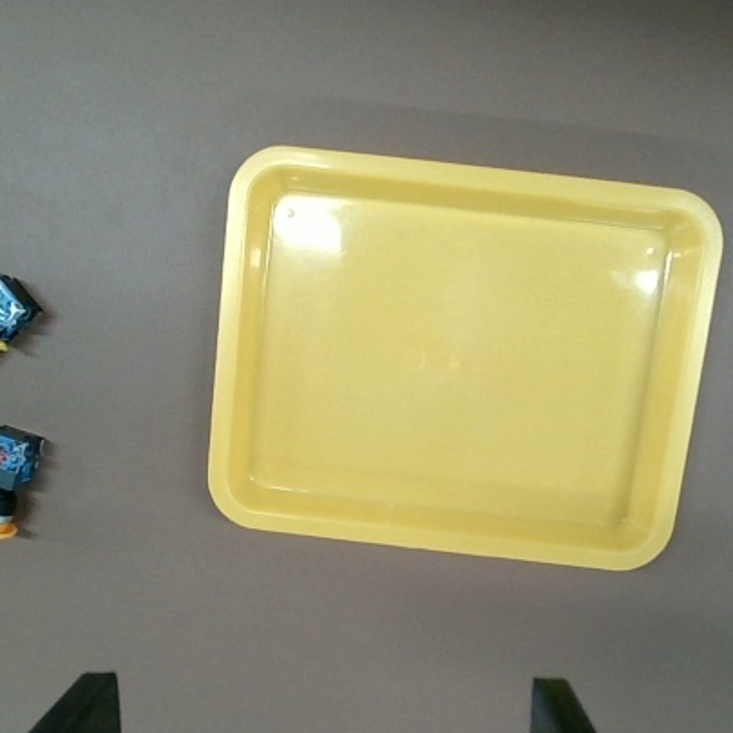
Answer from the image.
Check whether the width of the yellow tray located at column 460, row 348 is under 0.52 metres.
A: No
B: Yes
B
